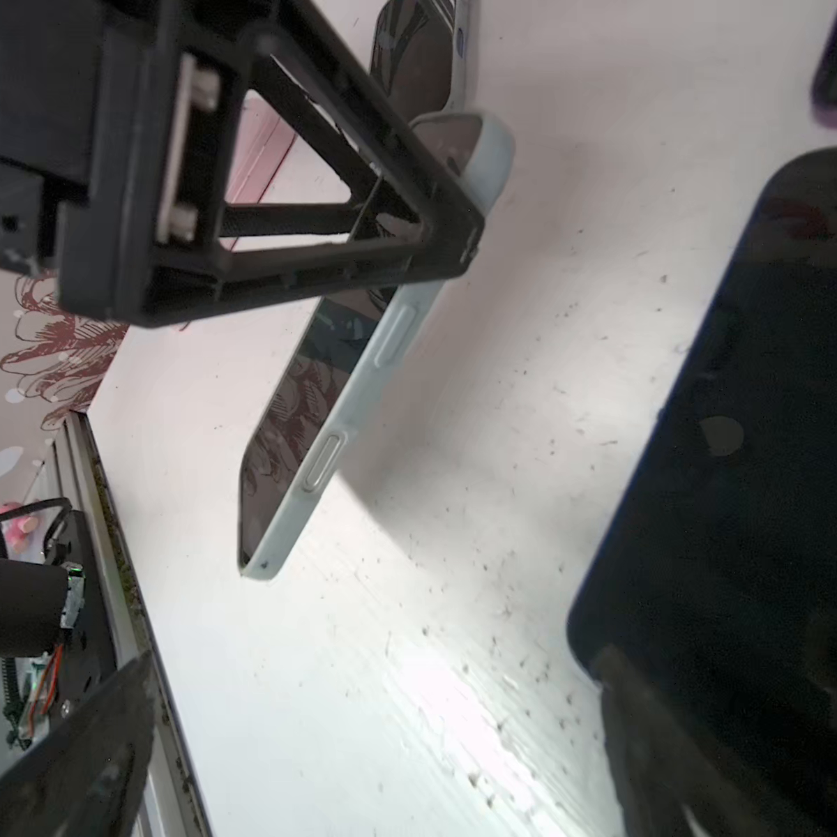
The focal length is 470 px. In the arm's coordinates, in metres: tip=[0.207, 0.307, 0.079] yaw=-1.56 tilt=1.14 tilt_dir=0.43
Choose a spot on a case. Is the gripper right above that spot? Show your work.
Case: at (343, 410)
Spot straight below the gripper: (534, 688)
Error right in the picture ~ -0.017 m
Error up in the picture ~ 0.066 m
Picture right, in the arm's axes = (cos(yaw), sin(yaw)) = (cos(-1.56), sin(-1.56)) = (0.011, -1.000)
Picture up, in the arm's axes = (-sin(yaw), cos(yaw)) = (1.000, 0.011)
Move = error right * picture right + error up * picture up = -0.017 * (0.011, -1.000) + 0.066 * (1.000, 0.011) = (0.066, 0.018) m
Target = tip + move = (0.207, 0.307) + (0.066, 0.018) = (0.273, 0.325) m
Distance to move = sqrt(0.066**2 + 0.018**2) = 0.068 m
Lined up (within 0.02 m)? 0.068 >= 0.02, so no
